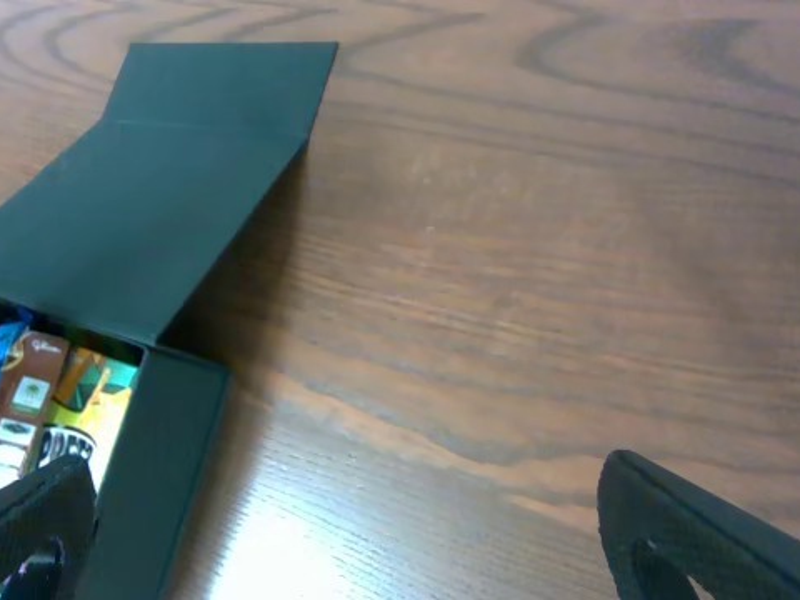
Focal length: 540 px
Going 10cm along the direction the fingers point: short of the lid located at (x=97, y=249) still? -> Yep.
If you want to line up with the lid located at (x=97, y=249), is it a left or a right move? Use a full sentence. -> With respect to the fingers, the lid located at (x=97, y=249) is located on the left.
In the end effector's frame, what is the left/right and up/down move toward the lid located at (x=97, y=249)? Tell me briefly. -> Shift 15.1cm left and 4.0cm down.
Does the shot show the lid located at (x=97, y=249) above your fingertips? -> Yep.
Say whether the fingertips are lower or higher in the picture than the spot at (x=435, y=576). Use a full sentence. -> In the picture, the fingertips appear higher than the spot at (x=435, y=576).
